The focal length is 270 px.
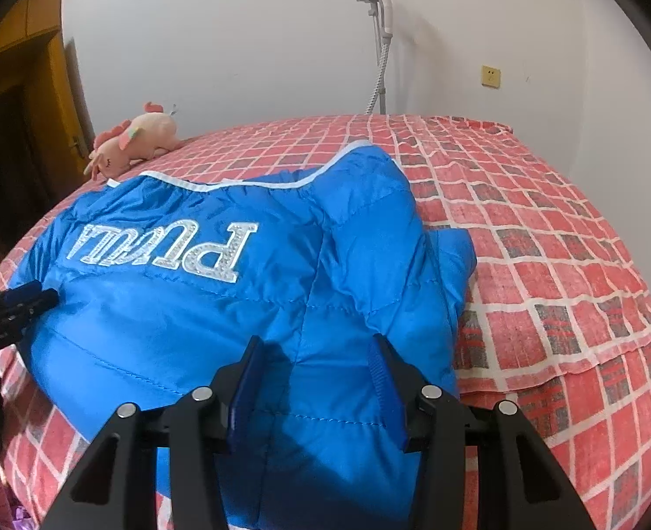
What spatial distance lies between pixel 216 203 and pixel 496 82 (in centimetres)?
121.5

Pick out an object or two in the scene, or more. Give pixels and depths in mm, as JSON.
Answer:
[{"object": "jacket", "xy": [230, 308], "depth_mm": 130}]

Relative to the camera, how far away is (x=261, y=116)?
1.08m

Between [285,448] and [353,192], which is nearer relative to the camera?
[285,448]

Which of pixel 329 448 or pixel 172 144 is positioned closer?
pixel 329 448

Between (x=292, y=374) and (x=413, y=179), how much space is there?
0.982 ft

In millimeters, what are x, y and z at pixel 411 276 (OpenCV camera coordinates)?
(43, 6, 131)

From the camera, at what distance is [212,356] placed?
111mm

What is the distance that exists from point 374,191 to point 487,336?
0.407 ft

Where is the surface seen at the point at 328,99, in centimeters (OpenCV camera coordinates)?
(1.8, -70.4, 98.8)

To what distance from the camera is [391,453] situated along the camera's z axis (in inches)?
3.27

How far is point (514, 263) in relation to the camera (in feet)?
0.65

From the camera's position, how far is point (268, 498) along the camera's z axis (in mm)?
69

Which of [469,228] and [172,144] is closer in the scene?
[469,228]

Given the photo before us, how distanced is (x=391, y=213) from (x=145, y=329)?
15.6cm

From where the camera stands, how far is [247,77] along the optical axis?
37.70 inches

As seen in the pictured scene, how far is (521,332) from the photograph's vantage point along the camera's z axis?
0.483 ft

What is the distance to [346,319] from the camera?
134 mm
